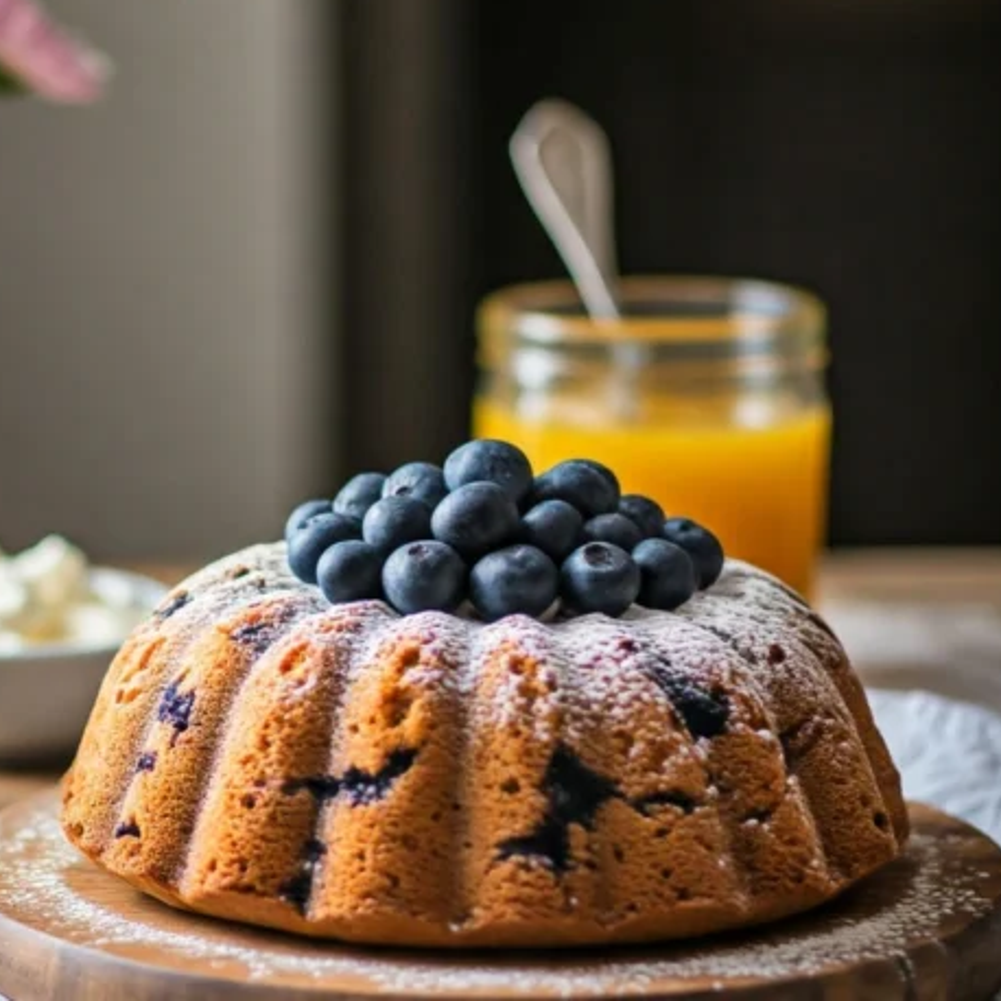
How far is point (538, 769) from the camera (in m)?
0.831
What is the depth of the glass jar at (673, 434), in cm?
119.7
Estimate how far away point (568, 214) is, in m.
1.233
